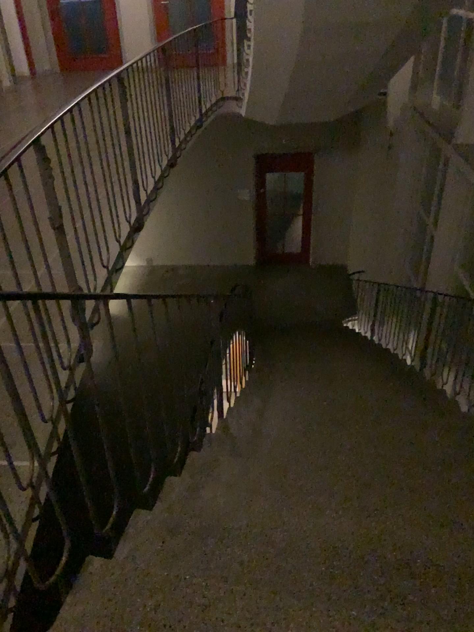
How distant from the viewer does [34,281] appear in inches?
63.5

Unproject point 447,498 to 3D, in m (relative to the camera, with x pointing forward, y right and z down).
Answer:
(2.18, 0.88, 0.79)

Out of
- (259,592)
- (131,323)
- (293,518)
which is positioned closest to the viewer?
(259,592)

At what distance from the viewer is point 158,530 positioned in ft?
5.70

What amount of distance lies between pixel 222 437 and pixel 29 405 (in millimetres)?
1166

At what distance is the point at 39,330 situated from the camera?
4.32 feet

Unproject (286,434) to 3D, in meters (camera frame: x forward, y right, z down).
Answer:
(2.92, 0.28, 0.70)

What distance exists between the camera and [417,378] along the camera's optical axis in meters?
4.62

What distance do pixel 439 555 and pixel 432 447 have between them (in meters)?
1.28

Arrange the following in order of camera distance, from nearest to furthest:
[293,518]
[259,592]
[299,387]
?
[259,592] < [293,518] < [299,387]

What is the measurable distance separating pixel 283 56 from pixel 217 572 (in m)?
4.27

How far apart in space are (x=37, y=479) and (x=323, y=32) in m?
3.96

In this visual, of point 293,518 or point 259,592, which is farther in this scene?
point 293,518

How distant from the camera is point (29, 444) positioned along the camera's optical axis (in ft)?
3.93

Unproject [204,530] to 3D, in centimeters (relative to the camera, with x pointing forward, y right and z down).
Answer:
(178, -11, 75)

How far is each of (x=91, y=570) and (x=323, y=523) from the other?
82 centimetres

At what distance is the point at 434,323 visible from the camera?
477 centimetres

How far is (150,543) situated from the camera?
65.1 inches

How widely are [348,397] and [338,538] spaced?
2193mm

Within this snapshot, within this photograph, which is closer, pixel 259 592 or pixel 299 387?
pixel 259 592

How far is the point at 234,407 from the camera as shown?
3.50 metres

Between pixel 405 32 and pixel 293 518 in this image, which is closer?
pixel 293 518

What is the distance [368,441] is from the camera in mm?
2910
